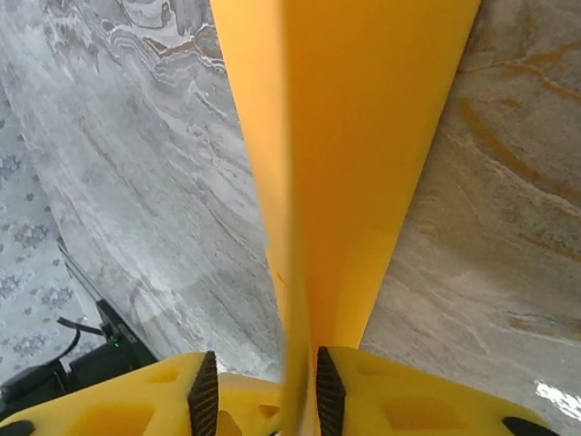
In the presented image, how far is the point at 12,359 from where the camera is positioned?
0.72 meters

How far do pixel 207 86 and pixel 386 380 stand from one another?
126 mm

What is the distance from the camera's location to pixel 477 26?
0.08 m

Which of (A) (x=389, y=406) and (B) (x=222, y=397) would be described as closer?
(A) (x=389, y=406)

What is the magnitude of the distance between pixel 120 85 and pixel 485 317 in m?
0.20

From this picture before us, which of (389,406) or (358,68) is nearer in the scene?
(389,406)

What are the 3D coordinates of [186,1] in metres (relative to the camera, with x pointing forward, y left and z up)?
(0.155, 0.037, 0.076)

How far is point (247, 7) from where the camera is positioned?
4.93 inches

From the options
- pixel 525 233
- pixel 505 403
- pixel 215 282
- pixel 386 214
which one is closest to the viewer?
pixel 505 403

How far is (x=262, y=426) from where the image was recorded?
144 mm

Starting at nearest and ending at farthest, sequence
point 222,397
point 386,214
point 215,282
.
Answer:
point 386,214 → point 222,397 → point 215,282

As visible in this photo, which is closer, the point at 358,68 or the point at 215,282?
the point at 358,68

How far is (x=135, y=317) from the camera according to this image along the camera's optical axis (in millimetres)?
444

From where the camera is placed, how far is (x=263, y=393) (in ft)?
0.48

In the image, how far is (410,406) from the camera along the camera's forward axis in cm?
7.3

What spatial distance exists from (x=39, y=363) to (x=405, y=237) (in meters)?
0.81

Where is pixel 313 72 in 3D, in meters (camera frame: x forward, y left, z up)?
(0.105, -0.005, 0.034)

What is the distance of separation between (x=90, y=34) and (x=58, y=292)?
609mm

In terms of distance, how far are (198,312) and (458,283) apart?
0.20 meters

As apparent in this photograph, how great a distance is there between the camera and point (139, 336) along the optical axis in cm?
46.7

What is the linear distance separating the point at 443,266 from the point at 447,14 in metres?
0.06

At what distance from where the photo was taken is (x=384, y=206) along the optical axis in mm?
115

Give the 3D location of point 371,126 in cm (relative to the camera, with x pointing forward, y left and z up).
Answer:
(10.4, -1.8, 2.1)
